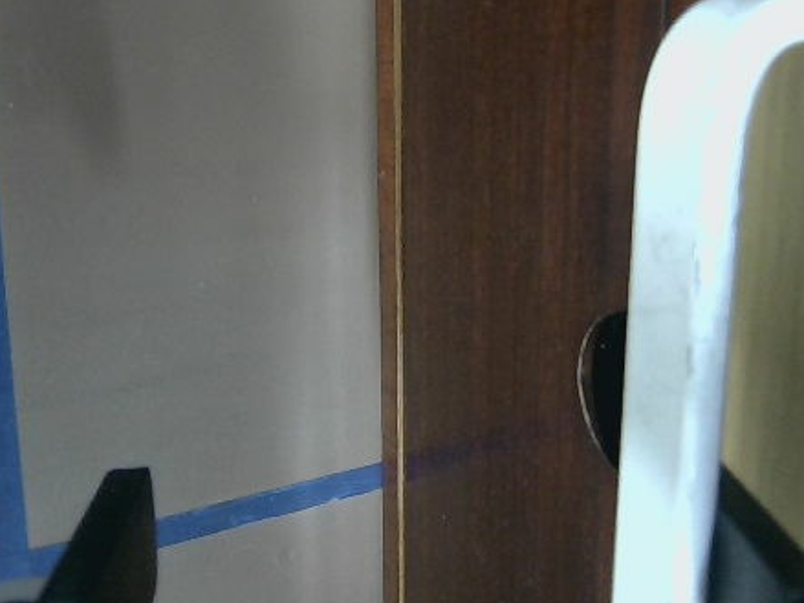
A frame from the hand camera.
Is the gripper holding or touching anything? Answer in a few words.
Not clear; a white bar is near it.
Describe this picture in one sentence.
A close-up shows a white, rounded bar in front of a dark brown wood-grain surface, with a grey surface marked by blue lines on the left and dark gripper parts at the bottom.
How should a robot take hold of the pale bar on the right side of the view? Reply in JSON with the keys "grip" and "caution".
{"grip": "close the fingers around the straight part of the bar, one on each side", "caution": "keep the fingers from scraping the surface behind it"}
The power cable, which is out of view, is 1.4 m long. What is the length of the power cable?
The power cable is 1.4 m long.
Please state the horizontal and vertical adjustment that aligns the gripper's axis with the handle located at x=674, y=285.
right: 34 millimeters and up: 47 millimeters
